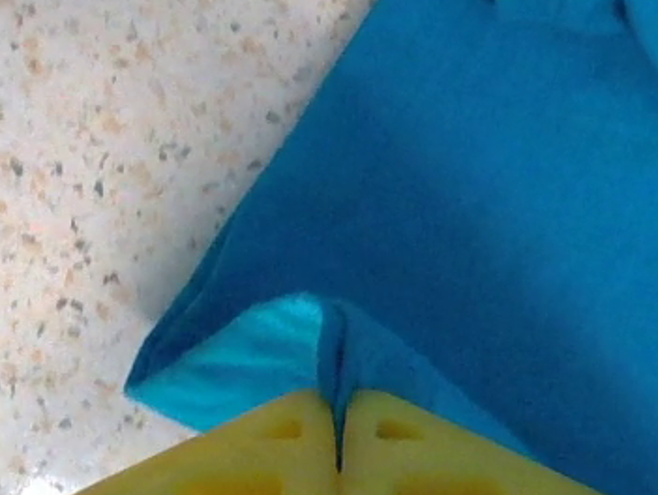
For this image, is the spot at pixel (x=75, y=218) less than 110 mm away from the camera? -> No
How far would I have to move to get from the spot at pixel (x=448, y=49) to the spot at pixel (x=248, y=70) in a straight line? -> 45 mm
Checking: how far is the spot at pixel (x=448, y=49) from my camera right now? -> 161 mm
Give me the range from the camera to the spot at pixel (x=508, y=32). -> 162 mm
